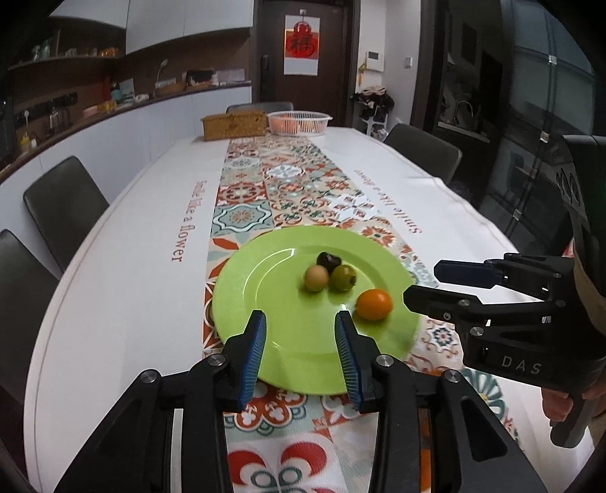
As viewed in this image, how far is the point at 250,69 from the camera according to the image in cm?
145.2

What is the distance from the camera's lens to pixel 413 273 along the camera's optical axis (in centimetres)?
28.8

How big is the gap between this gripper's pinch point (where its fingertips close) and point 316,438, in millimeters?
111

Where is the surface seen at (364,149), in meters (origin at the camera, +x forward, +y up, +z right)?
(0.725, 0.373, 0.222)

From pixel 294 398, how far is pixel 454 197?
579 mm

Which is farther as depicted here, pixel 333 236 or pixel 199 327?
pixel 333 236

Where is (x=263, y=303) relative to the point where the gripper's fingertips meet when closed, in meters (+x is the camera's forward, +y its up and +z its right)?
(0.110, -0.013, -0.039)

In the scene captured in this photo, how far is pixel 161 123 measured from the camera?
1355 mm

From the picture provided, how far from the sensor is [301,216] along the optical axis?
37.6 cm

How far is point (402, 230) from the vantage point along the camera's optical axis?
0.36m

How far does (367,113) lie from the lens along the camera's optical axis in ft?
5.78

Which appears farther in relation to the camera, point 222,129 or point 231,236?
point 222,129

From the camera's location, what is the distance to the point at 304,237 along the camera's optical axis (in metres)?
0.31

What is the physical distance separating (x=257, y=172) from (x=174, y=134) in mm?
1498

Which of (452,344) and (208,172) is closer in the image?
(452,344)

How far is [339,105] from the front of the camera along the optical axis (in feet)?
6.57

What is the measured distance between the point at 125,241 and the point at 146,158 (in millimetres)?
1557

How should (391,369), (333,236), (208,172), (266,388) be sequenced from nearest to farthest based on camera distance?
(391,369) < (266,388) < (333,236) < (208,172)

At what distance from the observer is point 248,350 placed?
0.09 m

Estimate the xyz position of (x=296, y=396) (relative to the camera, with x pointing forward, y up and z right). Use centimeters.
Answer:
(17.3, -11.8, -0.3)

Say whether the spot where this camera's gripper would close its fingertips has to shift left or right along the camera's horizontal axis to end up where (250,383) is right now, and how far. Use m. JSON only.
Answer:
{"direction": "left", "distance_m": 0.019}

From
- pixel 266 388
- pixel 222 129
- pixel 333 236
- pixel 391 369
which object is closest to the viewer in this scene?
pixel 391 369

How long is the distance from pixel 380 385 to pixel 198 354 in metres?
0.19

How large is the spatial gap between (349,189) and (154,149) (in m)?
1.78

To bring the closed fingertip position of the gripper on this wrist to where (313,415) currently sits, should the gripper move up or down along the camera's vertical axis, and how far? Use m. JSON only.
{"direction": "down", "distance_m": 0.095}

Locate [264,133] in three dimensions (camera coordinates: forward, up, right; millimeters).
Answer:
(825, 490, -142)
